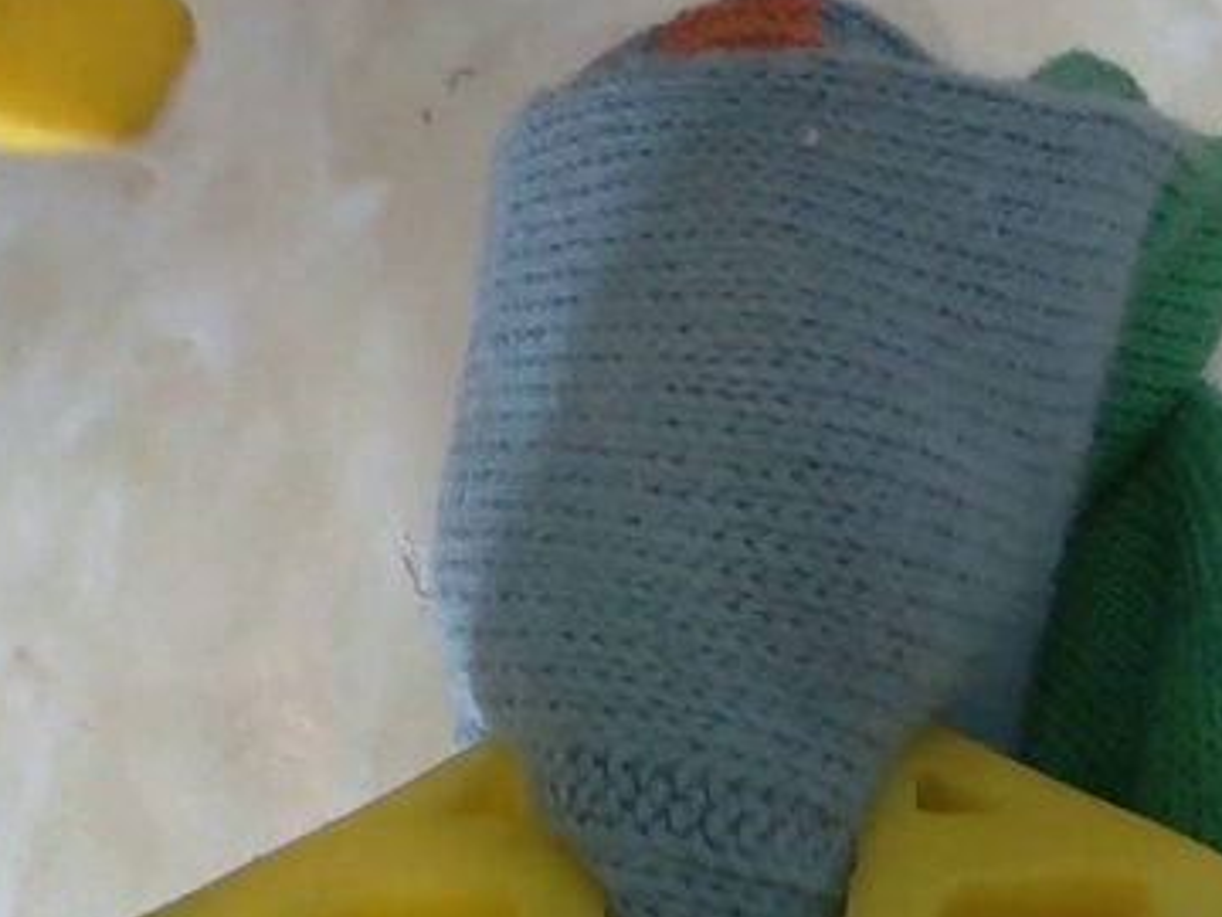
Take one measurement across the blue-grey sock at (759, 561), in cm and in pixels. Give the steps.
Actual size ≈ 4.1 cm
Edges: (444, 473), (1032, 638)
Size in pixels = √((1032 − 444)² + (638 − 473)²) = 611 px
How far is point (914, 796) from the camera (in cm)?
8.0
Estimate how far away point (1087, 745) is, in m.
0.100
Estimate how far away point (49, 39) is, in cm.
10.9
